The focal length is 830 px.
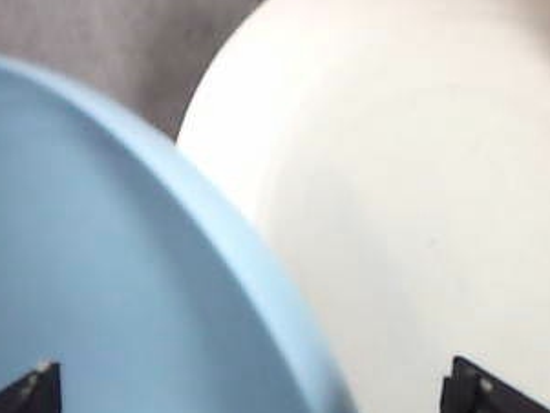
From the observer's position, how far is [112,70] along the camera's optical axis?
36.1cm

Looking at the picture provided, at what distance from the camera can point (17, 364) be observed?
212mm

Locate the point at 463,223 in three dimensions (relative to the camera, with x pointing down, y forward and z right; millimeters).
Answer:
(5, 253, 57)

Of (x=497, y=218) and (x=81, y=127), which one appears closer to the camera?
(x=81, y=127)

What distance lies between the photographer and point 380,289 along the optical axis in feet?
0.894

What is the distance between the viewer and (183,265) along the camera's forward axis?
16.9cm

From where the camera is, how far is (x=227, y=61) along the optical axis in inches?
10.47

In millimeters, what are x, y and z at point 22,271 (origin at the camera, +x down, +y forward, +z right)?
(16, 202, -62)

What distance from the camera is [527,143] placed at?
238mm

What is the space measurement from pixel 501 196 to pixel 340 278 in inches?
2.47

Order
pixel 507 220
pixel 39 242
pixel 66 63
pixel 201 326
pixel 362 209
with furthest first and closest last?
pixel 66 63
pixel 362 209
pixel 507 220
pixel 39 242
pixel 201 326

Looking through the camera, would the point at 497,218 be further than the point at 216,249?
Yes

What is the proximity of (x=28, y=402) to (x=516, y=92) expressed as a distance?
170 mm

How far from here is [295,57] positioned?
0.854 feet

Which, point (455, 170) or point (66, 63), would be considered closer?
point (455, 170)

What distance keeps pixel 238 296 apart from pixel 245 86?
0.411 feet

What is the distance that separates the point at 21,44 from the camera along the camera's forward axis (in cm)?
35.2

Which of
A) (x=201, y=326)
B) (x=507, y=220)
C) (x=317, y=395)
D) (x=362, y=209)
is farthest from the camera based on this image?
(x=362, y=209)

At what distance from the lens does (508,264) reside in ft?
0.808

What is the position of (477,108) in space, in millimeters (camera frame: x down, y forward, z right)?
(-28, 243, 59)

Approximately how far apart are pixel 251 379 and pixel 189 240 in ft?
0.098

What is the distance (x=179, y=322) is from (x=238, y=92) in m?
0.113
